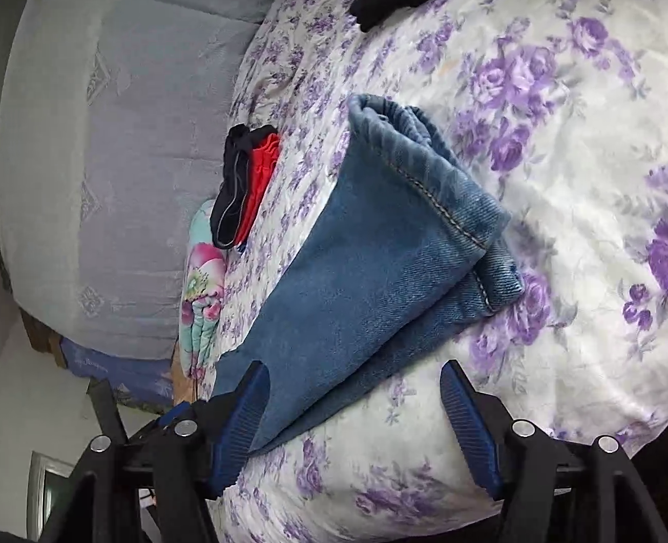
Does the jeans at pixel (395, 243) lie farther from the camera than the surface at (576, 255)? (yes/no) Yes.
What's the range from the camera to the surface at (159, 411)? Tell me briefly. The surface at (159, 411) lies at roughly 174.8 centimetres from the camera.
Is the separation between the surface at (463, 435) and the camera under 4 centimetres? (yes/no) No.
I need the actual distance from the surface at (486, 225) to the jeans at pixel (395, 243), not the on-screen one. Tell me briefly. The 3D distance between the surface at (486, 225) and the jeans at pixel (395, 243) comes to 4.8 centimetres.
